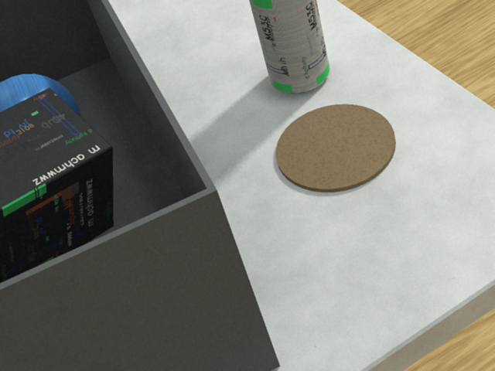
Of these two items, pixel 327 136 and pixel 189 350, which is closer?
pixel 189 350

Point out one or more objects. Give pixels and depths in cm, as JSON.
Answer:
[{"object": "coaster", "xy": [336, 148], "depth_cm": 68.9}]

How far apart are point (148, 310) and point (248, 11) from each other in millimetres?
440

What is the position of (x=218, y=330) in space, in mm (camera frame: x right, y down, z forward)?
(-17, 86, 521)

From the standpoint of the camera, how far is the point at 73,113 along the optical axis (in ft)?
1.679

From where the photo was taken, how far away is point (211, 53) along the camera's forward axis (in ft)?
2.679

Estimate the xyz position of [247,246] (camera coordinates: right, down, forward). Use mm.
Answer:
(0, 45, 645)

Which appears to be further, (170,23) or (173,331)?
(170,23)

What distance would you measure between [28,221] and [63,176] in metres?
0.032

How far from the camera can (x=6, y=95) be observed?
60.7cm

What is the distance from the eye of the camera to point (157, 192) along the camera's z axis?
700 mm

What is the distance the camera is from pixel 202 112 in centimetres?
76.1

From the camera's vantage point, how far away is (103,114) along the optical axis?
2.573 ft

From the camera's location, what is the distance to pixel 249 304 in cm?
51.6

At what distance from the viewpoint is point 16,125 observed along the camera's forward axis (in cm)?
50.1
